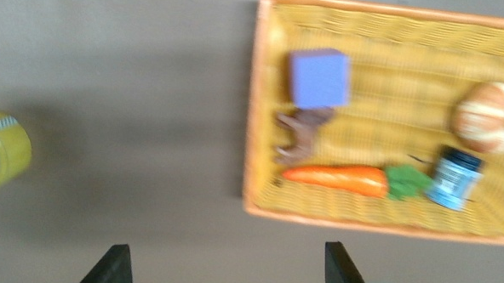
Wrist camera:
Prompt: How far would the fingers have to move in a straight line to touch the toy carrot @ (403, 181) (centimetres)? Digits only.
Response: 36.7

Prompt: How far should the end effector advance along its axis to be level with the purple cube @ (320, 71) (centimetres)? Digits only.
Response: 23.1

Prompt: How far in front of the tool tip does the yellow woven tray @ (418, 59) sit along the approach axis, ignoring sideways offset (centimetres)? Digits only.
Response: 28.6

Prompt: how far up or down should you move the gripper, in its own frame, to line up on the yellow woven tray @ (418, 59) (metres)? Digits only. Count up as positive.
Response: +0.119

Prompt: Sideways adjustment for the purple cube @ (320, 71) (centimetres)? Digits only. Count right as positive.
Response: +9.3

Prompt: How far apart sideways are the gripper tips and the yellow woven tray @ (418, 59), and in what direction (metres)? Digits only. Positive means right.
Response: +0.236

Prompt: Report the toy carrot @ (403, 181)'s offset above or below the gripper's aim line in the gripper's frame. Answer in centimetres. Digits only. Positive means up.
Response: -4.8

